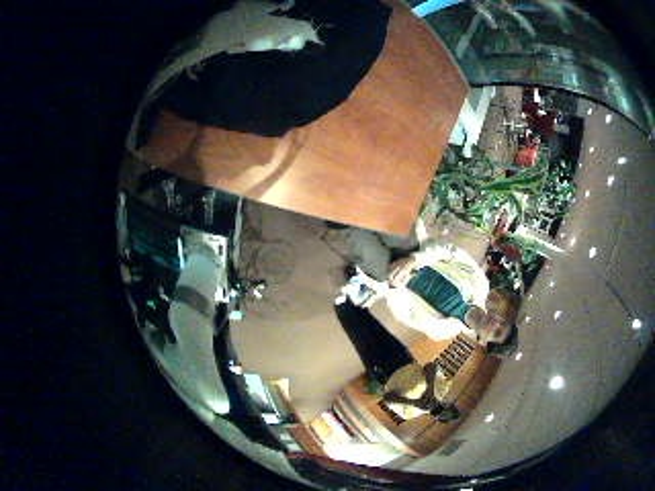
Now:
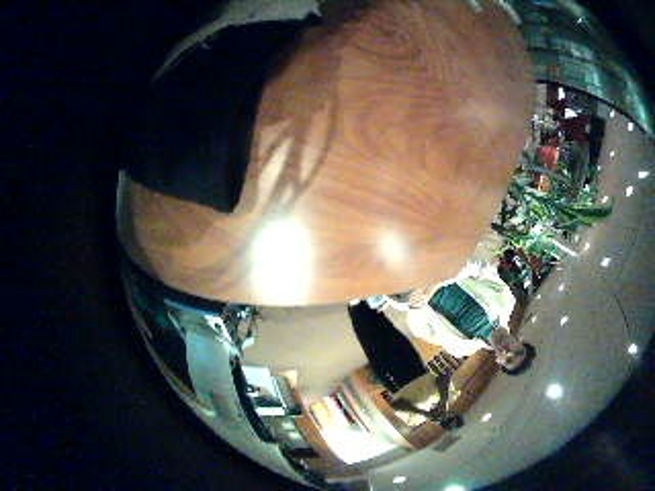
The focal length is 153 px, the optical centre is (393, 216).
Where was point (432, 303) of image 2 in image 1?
[410, 286]
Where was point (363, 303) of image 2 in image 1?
[347, 300]
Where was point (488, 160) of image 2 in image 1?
[404, 140]
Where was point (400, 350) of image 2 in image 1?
[386, 345]
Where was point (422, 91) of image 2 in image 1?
[348, 106]
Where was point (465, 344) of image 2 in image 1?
[442, 325]
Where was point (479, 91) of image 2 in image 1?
[388, 100]
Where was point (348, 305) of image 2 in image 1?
[334, 303]
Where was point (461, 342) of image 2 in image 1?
[438, 323]
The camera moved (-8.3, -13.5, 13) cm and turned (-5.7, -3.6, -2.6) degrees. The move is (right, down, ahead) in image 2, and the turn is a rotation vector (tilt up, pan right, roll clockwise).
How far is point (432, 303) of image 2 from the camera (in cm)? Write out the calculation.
In image 1: (410, 286)
Lens distortion: too large to triangulate
Depth ≈ 72.3 cm
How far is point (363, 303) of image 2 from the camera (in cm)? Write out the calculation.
In image 1: (347, 300)
Lens distortion: too large to triangulate
Depth ≈ 133.6 cm
